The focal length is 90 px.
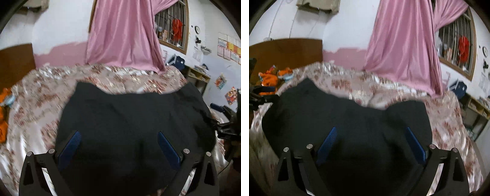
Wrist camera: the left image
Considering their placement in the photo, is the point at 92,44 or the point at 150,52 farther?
the point at 150,52

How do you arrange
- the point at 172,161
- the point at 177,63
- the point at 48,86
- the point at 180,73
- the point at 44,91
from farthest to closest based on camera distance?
the point at 177,63
the point at 180,73
the point at 48,86
the point at 44,91
the point at 172,161

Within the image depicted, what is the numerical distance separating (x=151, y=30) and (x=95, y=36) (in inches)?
28.30

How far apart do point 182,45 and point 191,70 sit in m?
0.611

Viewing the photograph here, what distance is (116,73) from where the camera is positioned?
3.083 feet

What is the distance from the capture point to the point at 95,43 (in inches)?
34.96

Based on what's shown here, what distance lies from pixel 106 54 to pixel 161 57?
72.8 centimetres

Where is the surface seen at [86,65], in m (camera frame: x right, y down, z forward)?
(-0.356, -0.426, 0.909)

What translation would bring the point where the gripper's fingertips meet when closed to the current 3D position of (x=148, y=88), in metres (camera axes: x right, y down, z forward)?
(0.185, -0.137, 0.417)

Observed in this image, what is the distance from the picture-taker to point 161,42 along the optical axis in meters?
1.141

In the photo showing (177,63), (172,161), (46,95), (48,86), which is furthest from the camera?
(177,63)

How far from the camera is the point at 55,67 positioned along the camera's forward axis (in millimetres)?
835

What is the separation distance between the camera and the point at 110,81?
0.628 meters

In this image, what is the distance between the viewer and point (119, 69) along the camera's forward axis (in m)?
0.961

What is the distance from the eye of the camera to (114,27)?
0.827m

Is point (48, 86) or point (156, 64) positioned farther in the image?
point (156, 64)

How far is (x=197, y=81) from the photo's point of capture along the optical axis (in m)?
1.717

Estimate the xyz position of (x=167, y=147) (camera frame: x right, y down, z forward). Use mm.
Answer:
(53, 46, 83)

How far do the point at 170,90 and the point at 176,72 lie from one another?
807 mm

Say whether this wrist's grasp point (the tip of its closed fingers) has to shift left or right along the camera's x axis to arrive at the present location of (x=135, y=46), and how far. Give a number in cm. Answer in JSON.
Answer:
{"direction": "right", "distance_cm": 21.6}

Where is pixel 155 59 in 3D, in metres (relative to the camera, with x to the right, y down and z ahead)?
(0.532, -0.650, 1.161)

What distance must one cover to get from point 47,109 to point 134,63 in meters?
1.171

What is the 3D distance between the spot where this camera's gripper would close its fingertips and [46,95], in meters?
0.484

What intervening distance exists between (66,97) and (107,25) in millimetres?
1036

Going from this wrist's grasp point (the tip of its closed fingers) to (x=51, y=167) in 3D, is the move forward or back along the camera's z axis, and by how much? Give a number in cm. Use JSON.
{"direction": "back", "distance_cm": 8.9}

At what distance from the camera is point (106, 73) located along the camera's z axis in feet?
2.517
